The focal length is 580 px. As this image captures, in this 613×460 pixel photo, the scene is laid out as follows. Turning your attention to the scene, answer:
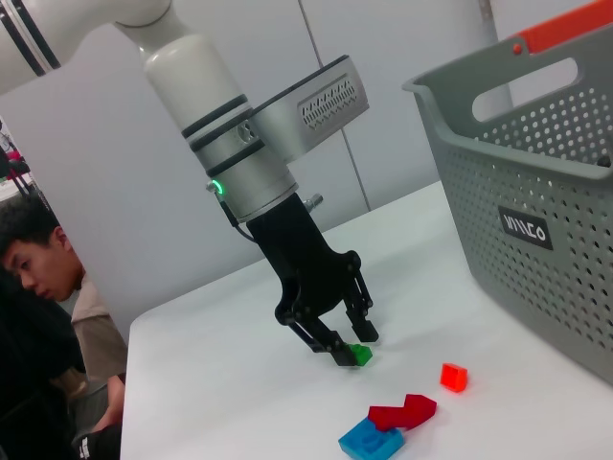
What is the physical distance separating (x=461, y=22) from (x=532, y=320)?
52.8 centimetres

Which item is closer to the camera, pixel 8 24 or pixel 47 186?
pixel 8 24

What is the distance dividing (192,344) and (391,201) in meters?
0.383

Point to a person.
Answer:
(38, 259)

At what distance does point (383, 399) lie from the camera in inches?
17.67

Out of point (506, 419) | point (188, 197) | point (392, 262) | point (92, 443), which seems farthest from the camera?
point (92, 443)

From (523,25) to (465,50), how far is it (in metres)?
0.092

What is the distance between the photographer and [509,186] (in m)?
0.382

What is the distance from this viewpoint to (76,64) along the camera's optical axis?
70.8 cm

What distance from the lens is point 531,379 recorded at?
414 millimetres

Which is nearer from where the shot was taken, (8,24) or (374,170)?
(8,24)

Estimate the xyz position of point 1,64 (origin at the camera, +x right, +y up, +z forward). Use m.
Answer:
(-0.218, 0.117, 0.411)

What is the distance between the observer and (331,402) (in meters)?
0.468

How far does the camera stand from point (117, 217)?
0.770 meters

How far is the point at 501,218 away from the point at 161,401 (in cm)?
36.0

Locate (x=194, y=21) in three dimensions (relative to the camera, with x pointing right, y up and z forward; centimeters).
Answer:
(-14.7, 26.3, 73.3)

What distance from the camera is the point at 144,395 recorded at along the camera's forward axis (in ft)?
1.911

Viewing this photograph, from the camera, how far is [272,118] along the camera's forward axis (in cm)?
40.5
